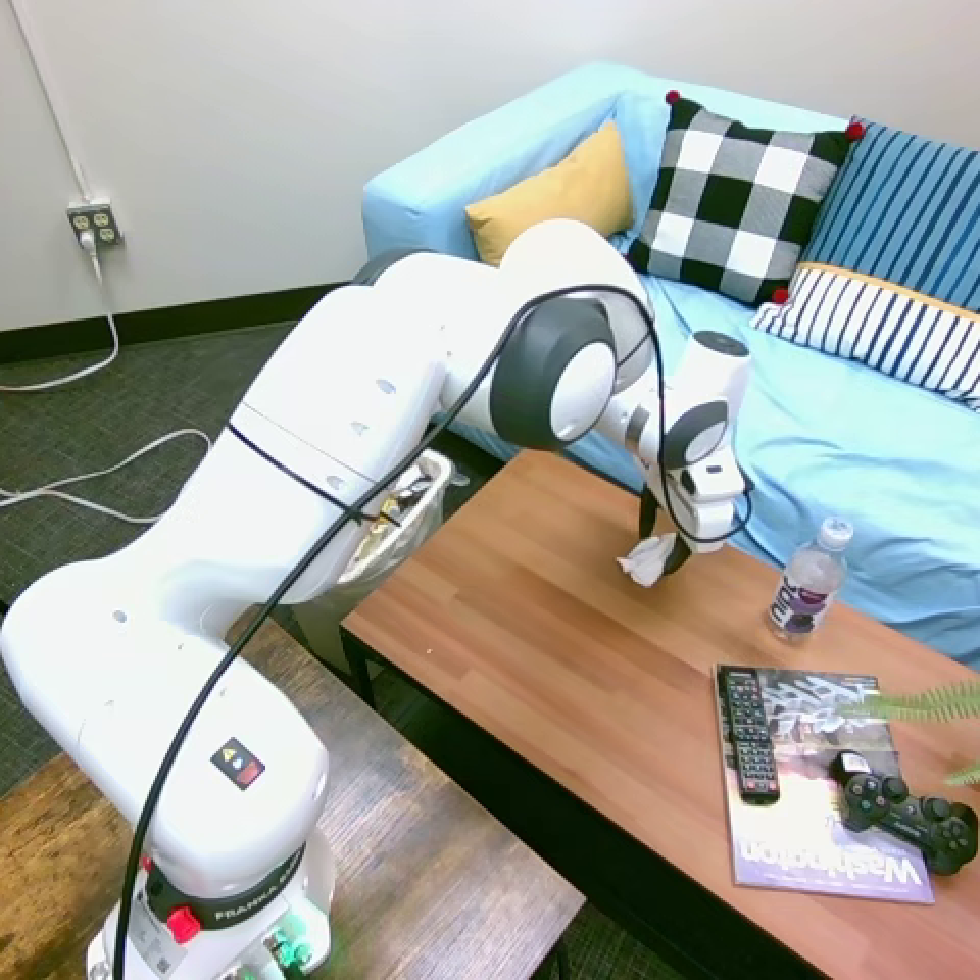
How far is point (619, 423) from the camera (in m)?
0.890
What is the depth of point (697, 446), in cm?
86.7
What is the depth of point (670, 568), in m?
1.077
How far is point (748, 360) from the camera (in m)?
0.896
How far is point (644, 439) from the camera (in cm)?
87.3
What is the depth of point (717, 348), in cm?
88.1
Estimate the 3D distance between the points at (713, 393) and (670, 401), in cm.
5.4
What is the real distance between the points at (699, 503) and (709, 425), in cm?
12.5
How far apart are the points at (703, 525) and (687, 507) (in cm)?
4.7
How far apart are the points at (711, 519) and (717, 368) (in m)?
0.189
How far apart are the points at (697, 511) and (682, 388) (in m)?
0.168
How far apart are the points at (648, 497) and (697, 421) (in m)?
0.279
